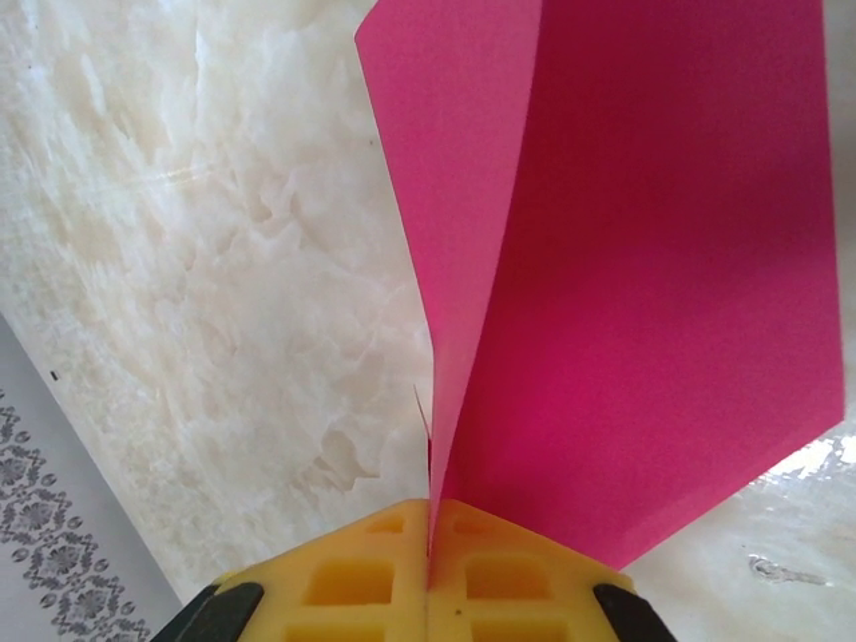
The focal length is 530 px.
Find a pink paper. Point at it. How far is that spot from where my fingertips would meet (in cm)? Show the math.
Where the fingertips would meet: at (432, 525), depth ≈ 9.3 cm
Pink paper: at (610, 166), depth ≈ 10.4 cm
Ahead = object depth - fingertip depth = 10.4 - 9.3 = 1.1 cm
Right of the fingertips ≈ 3.5 cm
Down from the fingertips ≈ -6.7 cm
Distance = √(ahead² + right² + down²) = √(1.1² + 3.5² + (-6.7)²) = 7.6 cm
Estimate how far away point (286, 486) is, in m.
0.27
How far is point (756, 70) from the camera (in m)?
0.09
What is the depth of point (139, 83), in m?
0.21
